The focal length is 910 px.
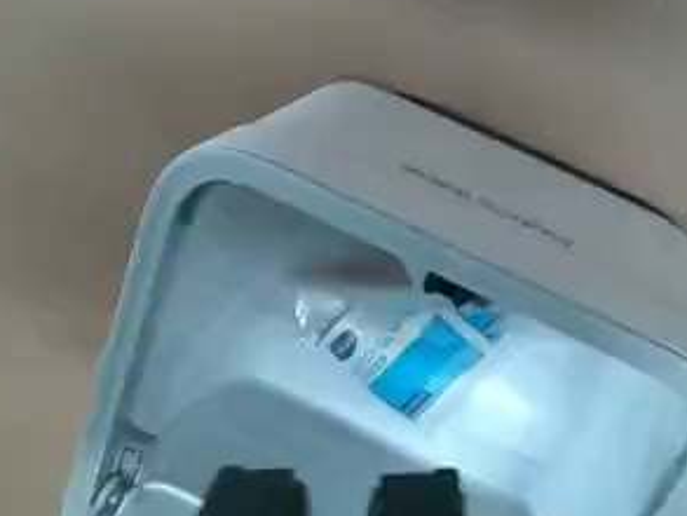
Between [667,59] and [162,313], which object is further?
[667,59]

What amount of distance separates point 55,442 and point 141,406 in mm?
182

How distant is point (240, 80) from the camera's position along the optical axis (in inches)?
13.09

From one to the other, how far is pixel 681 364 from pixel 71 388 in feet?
0.957

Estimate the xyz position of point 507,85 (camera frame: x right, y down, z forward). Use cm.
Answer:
(5.6, -5.8, 30.3)

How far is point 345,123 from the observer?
261 millimetres

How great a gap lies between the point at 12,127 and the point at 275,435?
164mm

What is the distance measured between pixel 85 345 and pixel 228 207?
0.574ft

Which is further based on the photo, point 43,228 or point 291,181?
point 43,228

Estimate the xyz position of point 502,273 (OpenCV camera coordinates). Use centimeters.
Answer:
(3.6, 0.3, 20.1)

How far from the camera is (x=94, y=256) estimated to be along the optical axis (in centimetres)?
38.1

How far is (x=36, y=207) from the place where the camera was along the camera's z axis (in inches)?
14.99

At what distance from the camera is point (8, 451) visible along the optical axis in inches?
17.18

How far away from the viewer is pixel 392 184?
227mm

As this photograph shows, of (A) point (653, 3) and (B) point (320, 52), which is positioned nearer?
(A) point (653, 3)

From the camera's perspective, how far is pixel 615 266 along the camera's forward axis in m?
0.233

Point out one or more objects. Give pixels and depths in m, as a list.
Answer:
- grey medical waste bin (622, 273): 0.229 m

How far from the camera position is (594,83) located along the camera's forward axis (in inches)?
11.55
